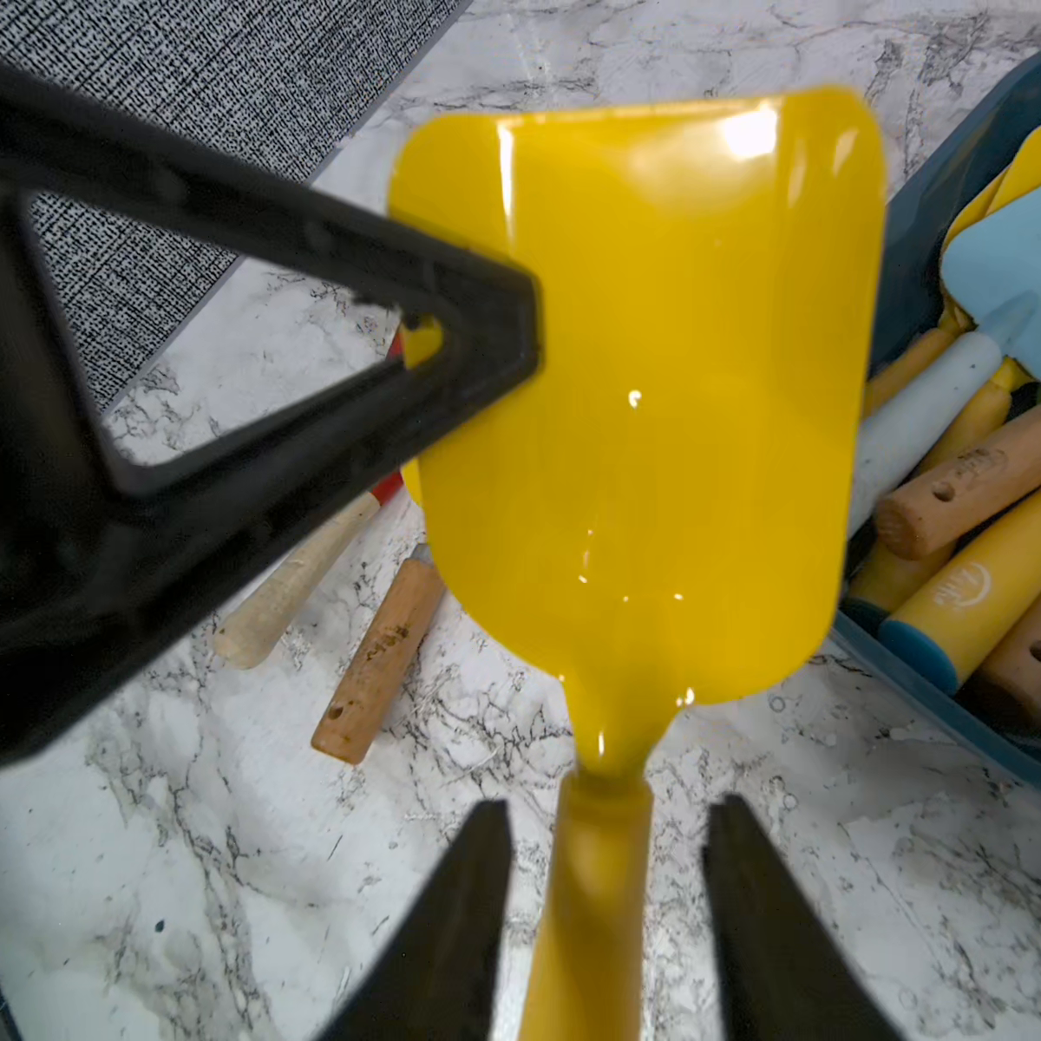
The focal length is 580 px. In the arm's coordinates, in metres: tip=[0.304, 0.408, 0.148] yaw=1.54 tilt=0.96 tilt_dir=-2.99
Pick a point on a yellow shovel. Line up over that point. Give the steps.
Yellow shovel: at (637, 504)
Going straight down, the gripper lands at: (609, 837)
Gap right in the image ≈ 0.011 m
Gap up in the image ≈ 0.043 m
Image right, in the arm's axes = (cos(yaw), sin(yaw)) = (cos(1.54), sin(1.54)) = (0.031, 1.000)
Image up, in the arm's axes = (-sin(yaw), cos(yaw)) = (-1.000, 0.031)
Move = gap right · image right + gap up · image up = 0.011 · (0.031, 1.000) + 0.043 · (-1.000, 0.031) = (-0.043, 0.012) m
New position = tip + move = (0.304, 0.408) + (-0.043, 0.012) = (0.261, 0.420) m
Length of the move = √((-0.043)² + 0.012²) = 0.045 m
Lined up before moving (within 0.02 m)? 0.045 ≥ 0.02, so no
